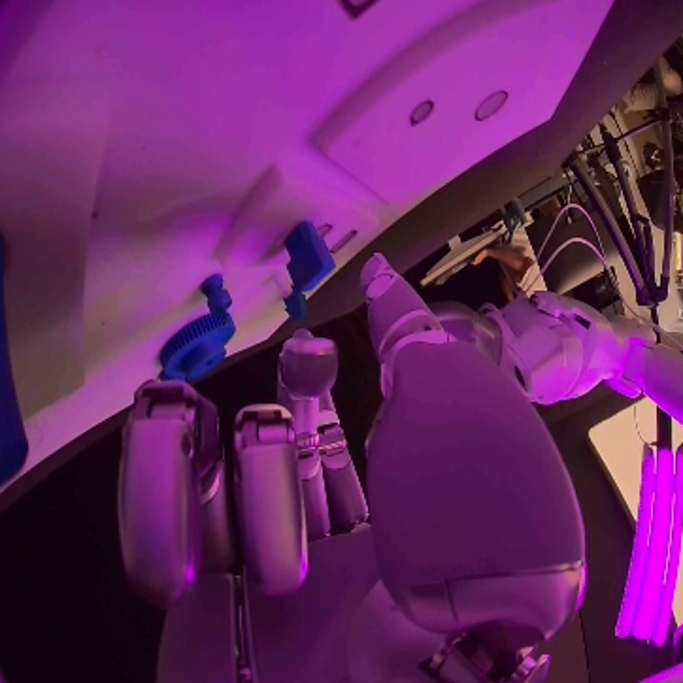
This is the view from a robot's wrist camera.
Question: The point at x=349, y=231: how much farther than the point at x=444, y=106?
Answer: 8.6 cm

